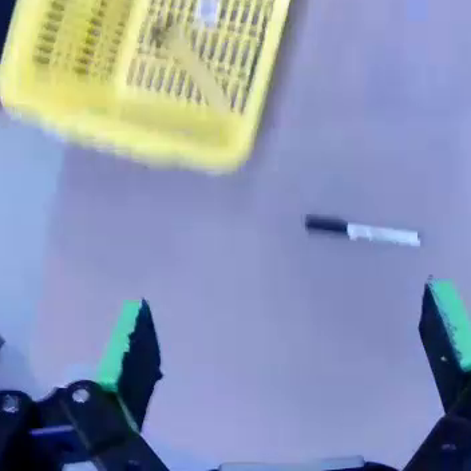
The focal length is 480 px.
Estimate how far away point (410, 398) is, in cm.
56.6
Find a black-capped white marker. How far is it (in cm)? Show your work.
Pixel: (315, 222)
Edge pixels: (306, 222), (419, 241)
Apparent size = sqrt((419 - 306)**2 + (241 - 222)**2) = 115 px
Actual size ~ 14.1 cm
Distance from the camera = focal length * actual size / apparent size = 480 * 14.1 / 115 = 58.9 cm
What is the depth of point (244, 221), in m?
0.591
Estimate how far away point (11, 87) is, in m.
0.423
